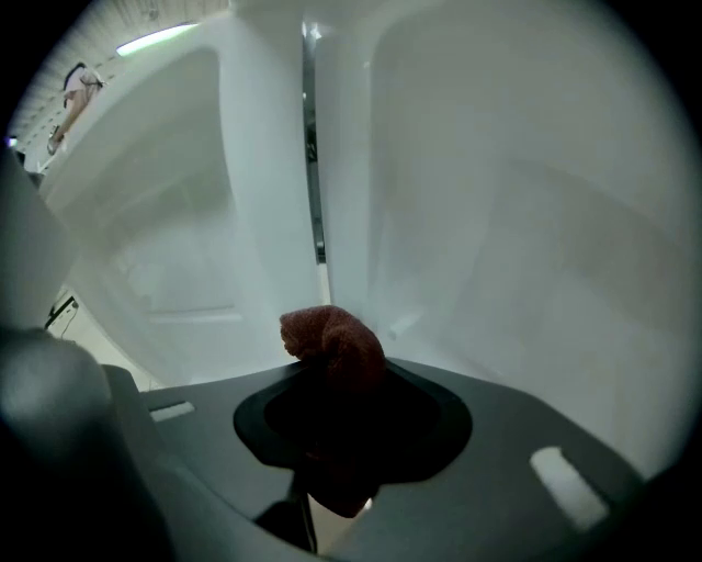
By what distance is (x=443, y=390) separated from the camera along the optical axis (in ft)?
0.186

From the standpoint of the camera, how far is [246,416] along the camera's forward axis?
0.137 ft

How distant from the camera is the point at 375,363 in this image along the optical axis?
0.079 m
